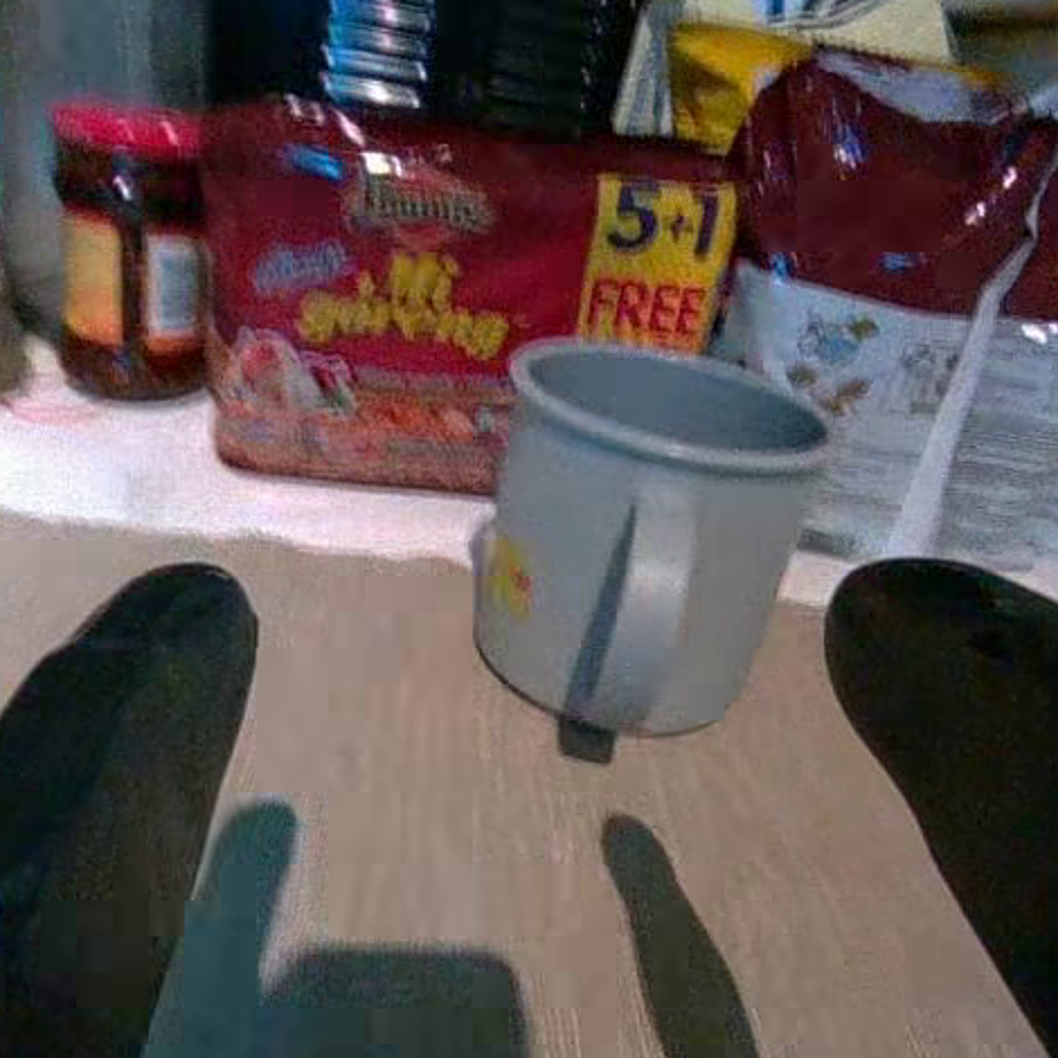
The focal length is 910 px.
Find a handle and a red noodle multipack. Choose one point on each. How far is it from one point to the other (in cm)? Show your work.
Handle: pixel (640, 543), depth ~ 18.7 cm
Red noodle multipack: pixel (449, 284), depth ~ 30.1 cm
Gap in the image plane ~ 9.4 cm
Depth gap = 30.1 - 18.7 = 11.4 cm
Distance = sqrt(gap in the image plane**2 + depth gap**2) = sqrt(9.4**2 + 11.4**2) = 14.8 cm
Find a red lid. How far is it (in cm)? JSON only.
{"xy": [131, 129], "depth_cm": 32.8}
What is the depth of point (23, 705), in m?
0.069
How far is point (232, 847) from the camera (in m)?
0.180
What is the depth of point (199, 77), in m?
0.383
